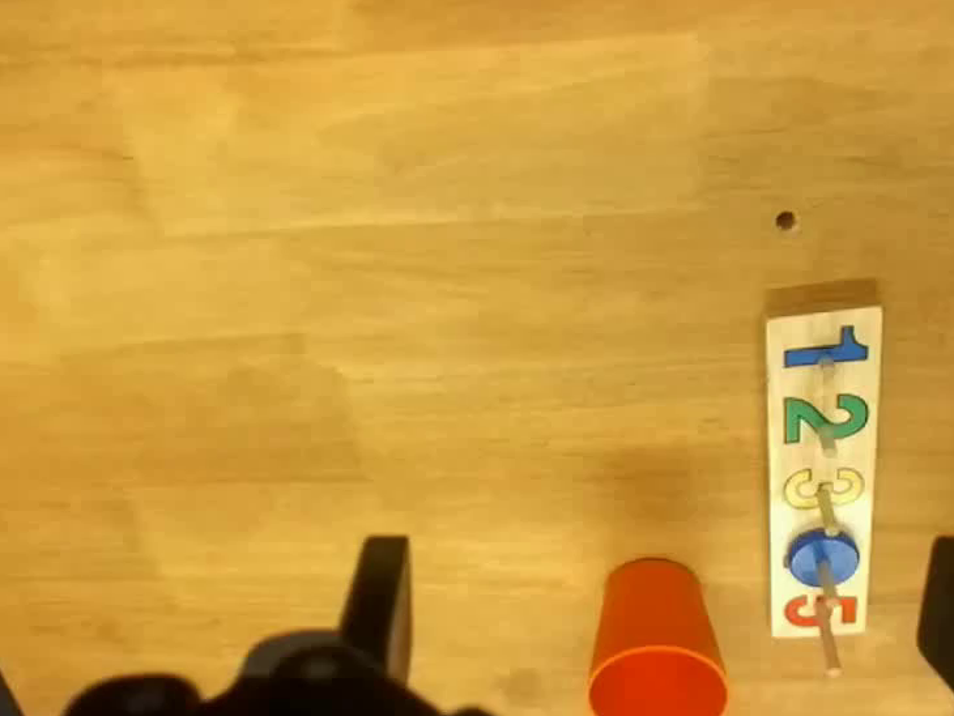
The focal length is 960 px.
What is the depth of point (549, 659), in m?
0.622
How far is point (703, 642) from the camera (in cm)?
51.1
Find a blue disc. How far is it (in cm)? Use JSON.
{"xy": [816, 548], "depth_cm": 52.8}
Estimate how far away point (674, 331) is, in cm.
48.5
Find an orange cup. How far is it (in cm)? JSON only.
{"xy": [659, 672], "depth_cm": 55.6}
